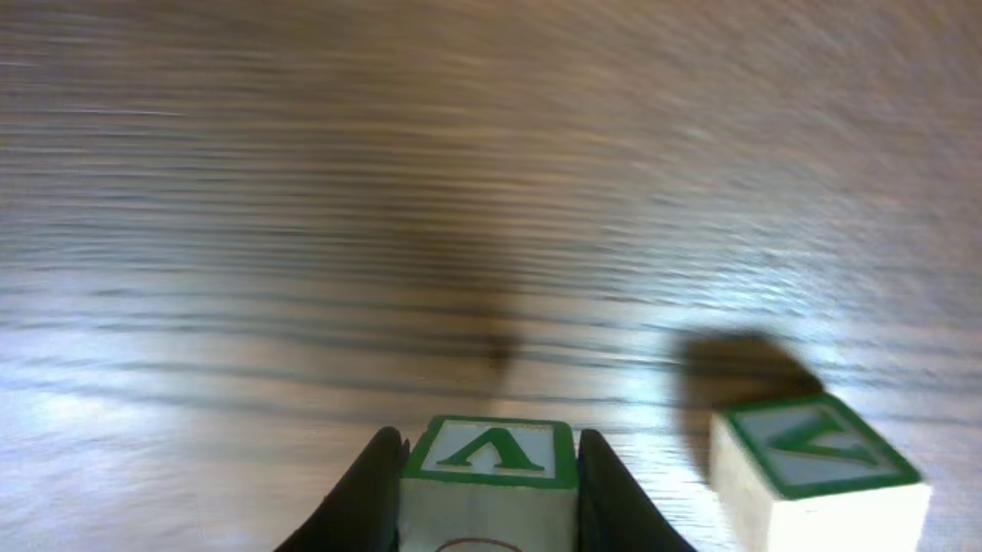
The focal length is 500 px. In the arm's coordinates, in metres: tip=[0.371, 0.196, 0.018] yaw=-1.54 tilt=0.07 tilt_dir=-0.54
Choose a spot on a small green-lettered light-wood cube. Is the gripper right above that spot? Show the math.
Small green-lettered light-wood cube: at (488, 476)
Spot straight below the gripper: (485, 457)
Error right in the picture ≈ 0.000 m
Error up in the picture ≈ 0.009 m (measured in the arm's xy plane; from this camera angle, the point appears below the landing spot)
Picture right, in the arm's axes = (cos(yaw), sin(yaw)) = (cos(-1.54), sin(-1.54)) = (0.031, -1.000)
Picture up, in the arm's axes = (-sin(yaw), cos(yaw)) = (1.000, 0.031)
Move = error right * picture right + error up * picture up = 0.000 * (0.031, -1.000) + 0.009 * (1.000, 0.031) = (0.009, 0.000) m
Target = tip + move = (0.371, 0.196) + (0.009, 0.000) = (0.380, 0.196) m
Distance to move = sqrt(0.009^2 + 0.000^2) = 0.009 m
Lined up (within 0.02 m)? 0.009 < 0.02, so yes
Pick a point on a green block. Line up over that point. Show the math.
Green block: at (820, 453)
Spot straight below the gripper: (485, 457)
Error right in the picture ≈ 0.072 m
Error up in the picture ≈ -0.007 m
Picture right, in the arm's axes = (cos(yaw), sin(yaw)) = (cos(-1.54), sin(-1.54)) = (0.031, -1.000)
Picture up, in the arm's axes = (-sin(yaw), cos(yaw)) = (1.000, 0.031)
Move = error right * picture right + error up * picture up = 0.072 * (0.031, -1.000) + (-0.007) * (1.000, 0.031) = (-0.005, -0.072) m
Target = tip + move = (0.371, 0.196) + (-0.005, -0.072) = (0.366, 0.124) m
Distance to move = sqrt((-0.005)^2 + (-0.072)^2) = 0.072 m
Lined up already (within 0.02 m)? 0.072 >= 0.02, so no
